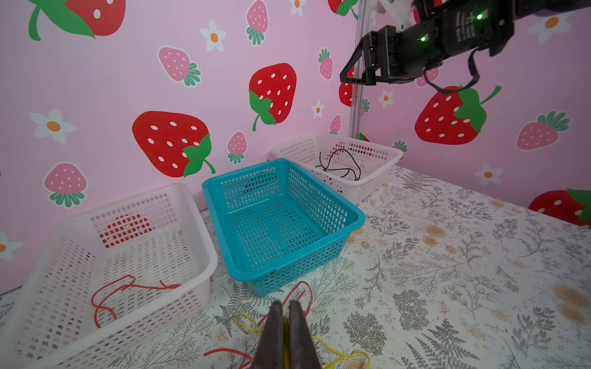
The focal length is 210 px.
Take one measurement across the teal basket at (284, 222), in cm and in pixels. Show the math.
True span ≈ 26.2 cm
Edges: (219, 242), (348, 201)
Apparent span = √((348 - 219)² + (242 - 201)²) = 135 px
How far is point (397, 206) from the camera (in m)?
0.57
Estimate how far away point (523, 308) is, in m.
0.34
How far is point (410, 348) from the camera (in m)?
0.30
